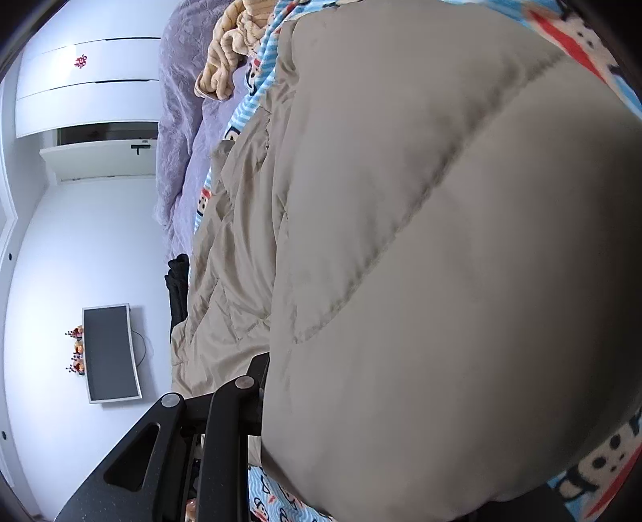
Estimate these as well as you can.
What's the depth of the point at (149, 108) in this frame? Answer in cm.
The depth is 137.0 centimetres.
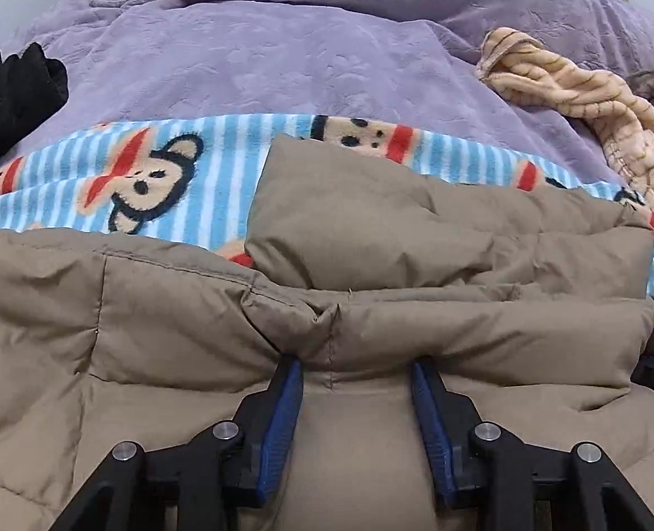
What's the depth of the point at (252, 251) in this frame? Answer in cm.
The depth is 12.8 centimetres.
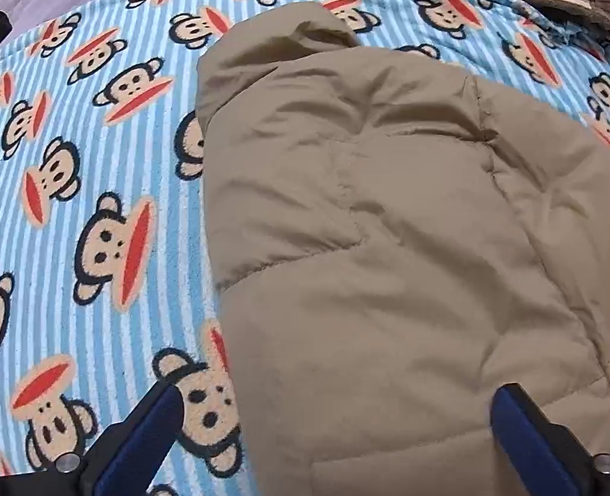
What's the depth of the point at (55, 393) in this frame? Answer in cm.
The depth is 19.3 centimetres.
